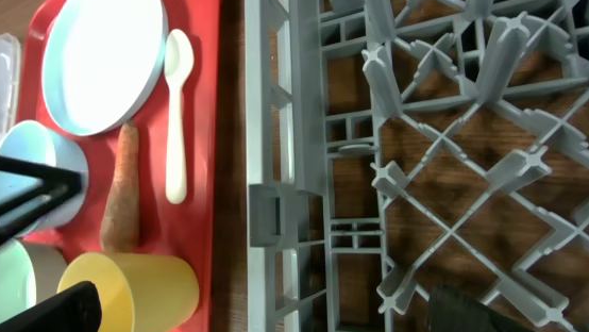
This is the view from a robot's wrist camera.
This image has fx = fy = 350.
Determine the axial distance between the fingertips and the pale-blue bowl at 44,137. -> 0.260 meters
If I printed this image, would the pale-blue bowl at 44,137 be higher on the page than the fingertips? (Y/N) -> Y
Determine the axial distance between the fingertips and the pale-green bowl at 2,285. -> 0.217 meters
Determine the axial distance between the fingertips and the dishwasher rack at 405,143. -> 0.145 meters
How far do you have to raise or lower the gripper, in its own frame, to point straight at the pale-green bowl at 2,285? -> 0.198 meters down
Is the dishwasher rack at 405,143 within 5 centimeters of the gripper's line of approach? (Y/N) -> N
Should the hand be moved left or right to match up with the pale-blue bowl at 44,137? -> Left
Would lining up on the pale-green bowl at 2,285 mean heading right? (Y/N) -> N
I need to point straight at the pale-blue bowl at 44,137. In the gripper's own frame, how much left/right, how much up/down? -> 0.226 meters left, 0.041 meters down
